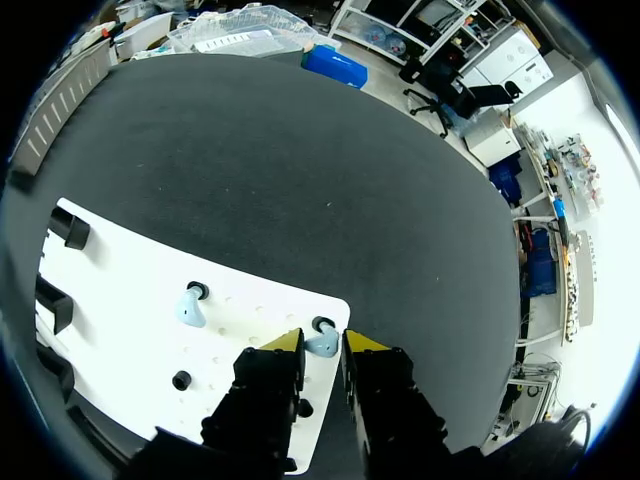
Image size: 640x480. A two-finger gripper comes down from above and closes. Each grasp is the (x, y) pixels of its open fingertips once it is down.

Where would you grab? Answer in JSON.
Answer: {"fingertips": [[172, 315], [225, 300]]}

